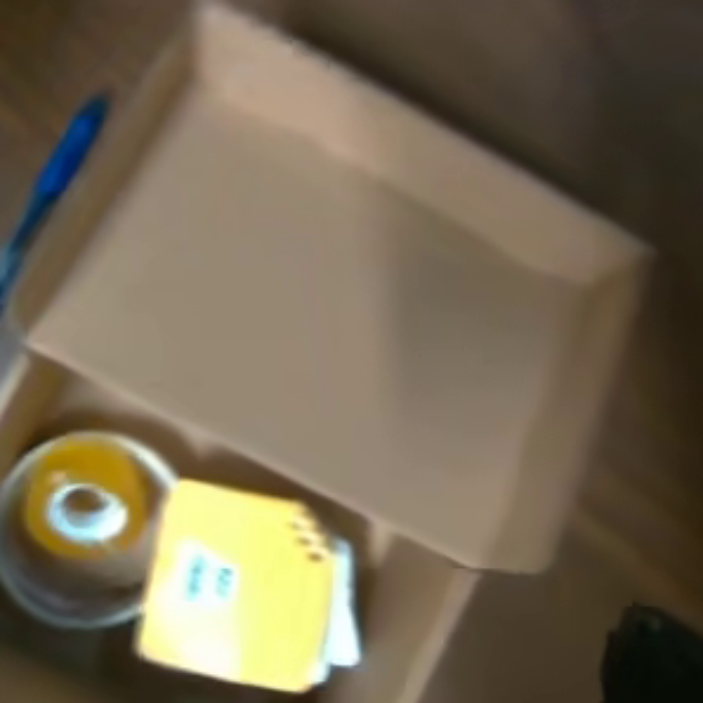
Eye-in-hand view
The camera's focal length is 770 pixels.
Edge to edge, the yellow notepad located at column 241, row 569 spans 8 cm.
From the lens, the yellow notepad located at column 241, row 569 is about 33 cm away.
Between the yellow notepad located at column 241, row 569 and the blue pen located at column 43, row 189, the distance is 20 cm.
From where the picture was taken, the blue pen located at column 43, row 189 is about 37 cm away.
